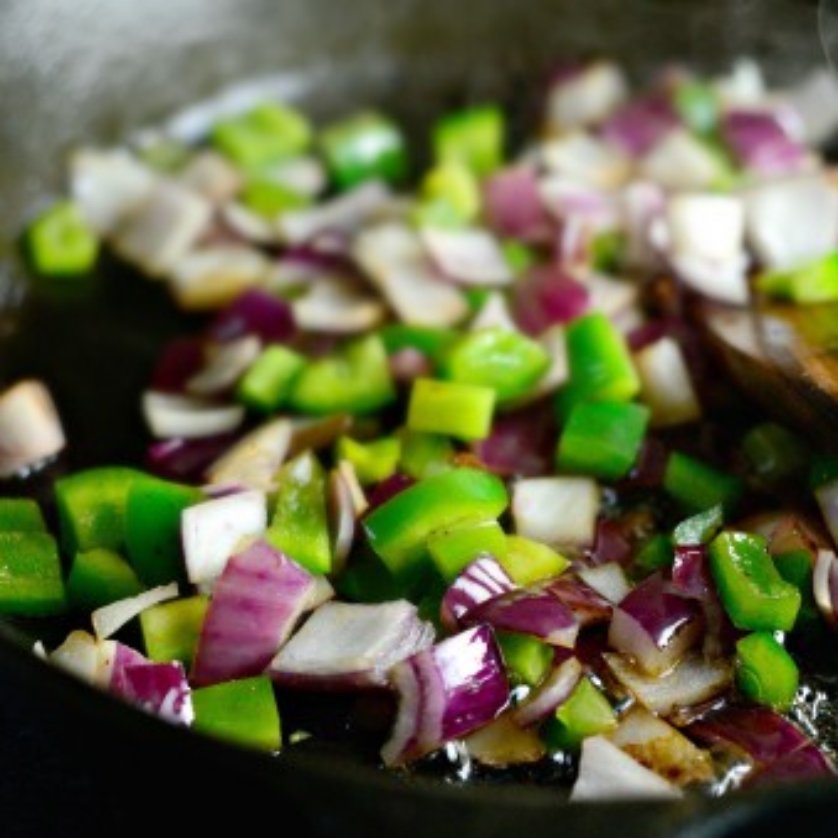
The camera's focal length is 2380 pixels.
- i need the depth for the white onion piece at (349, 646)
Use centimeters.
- 36.5 cm
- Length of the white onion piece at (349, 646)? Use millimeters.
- 25 mm
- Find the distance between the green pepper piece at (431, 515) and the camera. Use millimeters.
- 381 mm
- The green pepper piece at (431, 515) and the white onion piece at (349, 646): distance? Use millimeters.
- 29 mm
